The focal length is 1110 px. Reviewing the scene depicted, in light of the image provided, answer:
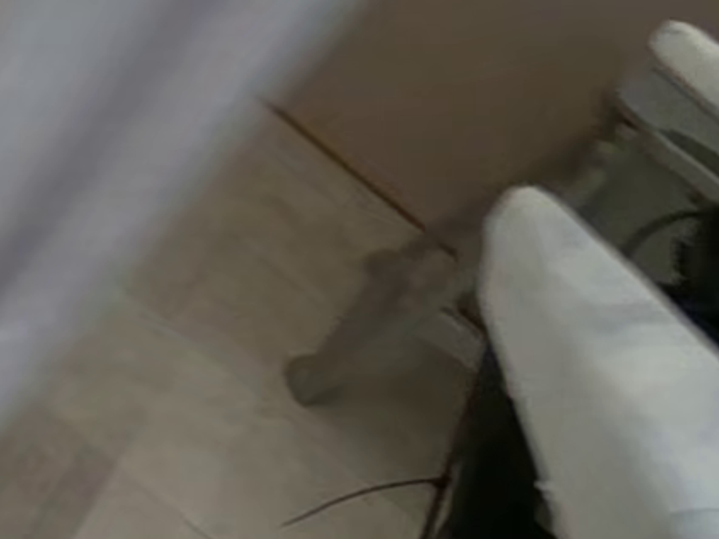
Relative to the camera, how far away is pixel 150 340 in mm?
1777

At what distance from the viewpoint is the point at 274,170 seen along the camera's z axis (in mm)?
2268

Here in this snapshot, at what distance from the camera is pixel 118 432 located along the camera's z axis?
1621 millimetres

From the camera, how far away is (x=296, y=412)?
1904mm

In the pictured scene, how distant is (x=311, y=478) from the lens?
1.842 meters
